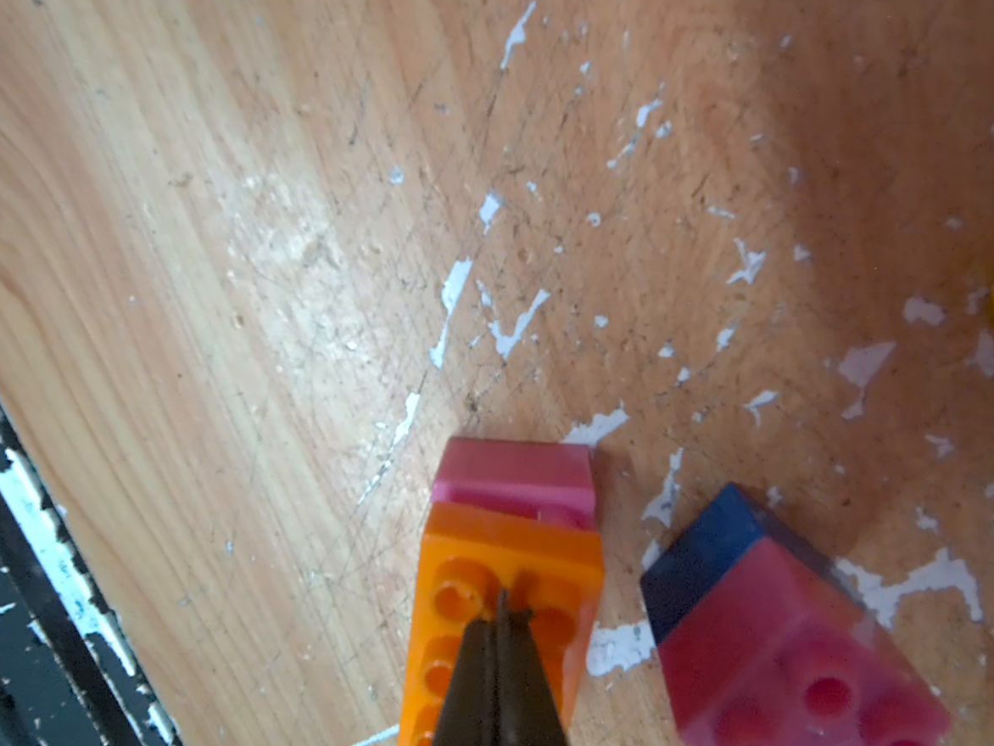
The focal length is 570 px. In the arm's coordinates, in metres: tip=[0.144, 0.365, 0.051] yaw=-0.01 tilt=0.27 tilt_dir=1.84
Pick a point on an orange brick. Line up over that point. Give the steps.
Orange brick: pixel (488, 553)
Where the gripper would land: (515, 526)
Error right in the image ≈ -0.002 m
Error up in the image ≈ 0.016 m, after correcting for the viewing angle (in raw pixels, the point is below the landing spot)
Image right, in the arm's axes = (cos(yaw), sin(yaw)) = (cos(-0.01), sin(-0.01)) = (1.000, -0.010)
Image up, in the arm's axes = (-sin(yaw), cos(yaw)) = (0.010, 1.000)
Move = error right × image right + error up × image up = -0.002 × (1.000, -0.010) + 0.016 × (0.010, 1.000) = (-0.002, 0.016) m
Target = tip + move = (0.144, 0.365) + (-0.002, 0.016) = (0.142, 0.381) m
Length of the move = √((-0.002)² + 0.016²) = 0.016 m
Lined up already (within 0.02 m)? 0.016 < 0.02, so yes
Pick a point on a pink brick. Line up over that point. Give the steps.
Pink brick: pixel (522, 479)
Where the gripper would land: (515, 526)
Error right in the image ≈ 0.002 m
Error up in the image ≈ 0.019 m
Image right, in the arm's axes = (cos(yaw), sin(yaw)) = (cos(-0.01), sin(-0.01)) = (1.000, -0.010)
Image up, in the arm's axes = (-sin(yaw), cos(yaw)) = (0.010, 1.000)
Move = error right × image right + error up × image up = 0.002 × (1.000, -0.010) + 0.019 × (0.010, 1.000) = (0.002, 0.019) m
Target = tip + move = (0.144, 0.365) + (0.002, 0.019) = (0.146, 0.384) m
Length of the move = √(0.002² + 0.019²) = 0.019 m
Lined up already (within 0.02 m)? 0.019 < 0.02, so yes
